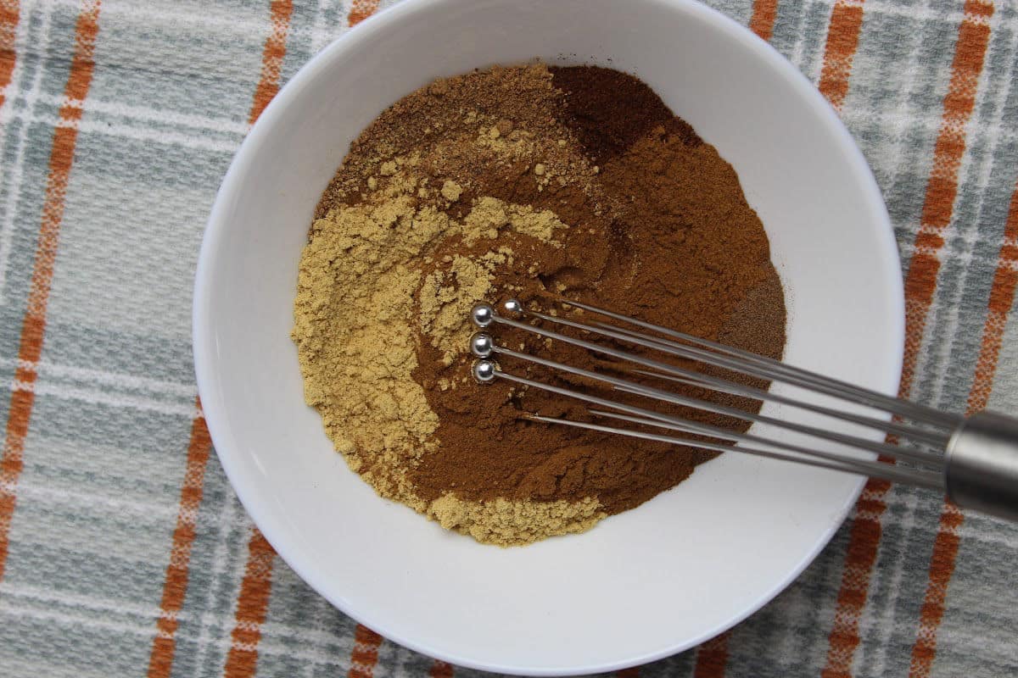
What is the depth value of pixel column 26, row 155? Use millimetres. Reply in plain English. It's roughly 275 millimeters from the lens.
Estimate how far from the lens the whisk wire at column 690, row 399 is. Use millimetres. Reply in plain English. Roughly 237 millimeters from the viewpoint.
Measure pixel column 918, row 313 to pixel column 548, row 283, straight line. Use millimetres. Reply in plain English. Estimated: 94 millimeters.
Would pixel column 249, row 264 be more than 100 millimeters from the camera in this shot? yep
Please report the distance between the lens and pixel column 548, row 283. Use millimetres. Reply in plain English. It's 257 millimeters away.
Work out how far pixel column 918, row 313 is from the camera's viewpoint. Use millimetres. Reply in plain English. Its depth is about 276 millimeters.
